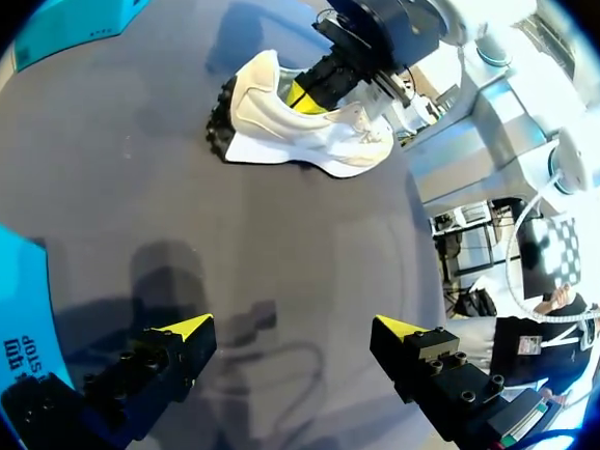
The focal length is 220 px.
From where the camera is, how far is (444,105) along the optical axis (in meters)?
1.88

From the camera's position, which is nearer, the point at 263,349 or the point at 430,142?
the point at 263,349

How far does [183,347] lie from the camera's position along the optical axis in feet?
0.21

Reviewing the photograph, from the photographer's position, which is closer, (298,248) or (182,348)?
(182,348)

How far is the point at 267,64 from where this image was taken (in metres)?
0.15

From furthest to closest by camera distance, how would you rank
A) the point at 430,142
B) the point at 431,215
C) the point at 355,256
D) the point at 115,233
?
the point at 431,215 > the point at 430,142 > the point at 355,256 > the point at 115,233

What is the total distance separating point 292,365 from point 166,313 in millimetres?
140

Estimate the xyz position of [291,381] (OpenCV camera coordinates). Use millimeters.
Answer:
(-9, 169, 195)

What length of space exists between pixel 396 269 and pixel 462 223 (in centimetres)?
188.0

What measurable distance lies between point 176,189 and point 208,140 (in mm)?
72

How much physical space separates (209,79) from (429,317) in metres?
0.57

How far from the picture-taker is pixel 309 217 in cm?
26.9

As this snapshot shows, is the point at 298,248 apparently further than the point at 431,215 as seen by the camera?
No

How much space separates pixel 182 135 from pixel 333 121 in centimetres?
16.9

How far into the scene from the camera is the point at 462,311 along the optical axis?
4.821ft

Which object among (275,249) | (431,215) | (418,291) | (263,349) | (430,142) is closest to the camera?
(263,349)

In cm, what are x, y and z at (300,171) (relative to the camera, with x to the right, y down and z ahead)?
(0.1, -7.0, 28.3)

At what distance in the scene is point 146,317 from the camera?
0.480ft

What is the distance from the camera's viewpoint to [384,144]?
0.996 feet

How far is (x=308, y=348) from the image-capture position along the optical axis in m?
0.22

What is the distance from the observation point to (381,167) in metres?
0.39

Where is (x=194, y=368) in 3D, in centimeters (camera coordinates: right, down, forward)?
(-4.4, 6.0, 7.0)

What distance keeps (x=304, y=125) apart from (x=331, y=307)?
20.4 centimetres
